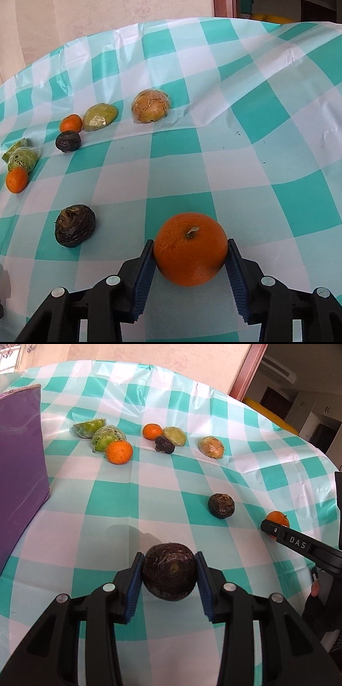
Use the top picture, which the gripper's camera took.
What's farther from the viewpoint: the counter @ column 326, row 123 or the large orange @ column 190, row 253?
counter
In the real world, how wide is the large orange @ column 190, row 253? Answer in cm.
4.2
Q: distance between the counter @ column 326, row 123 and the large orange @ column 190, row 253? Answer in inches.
6.1
